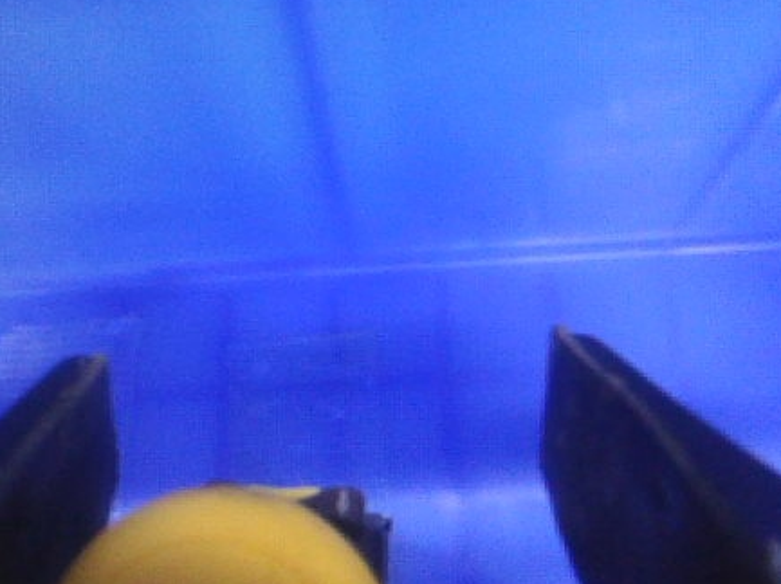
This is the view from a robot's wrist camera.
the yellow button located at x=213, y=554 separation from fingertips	0.029 metres.
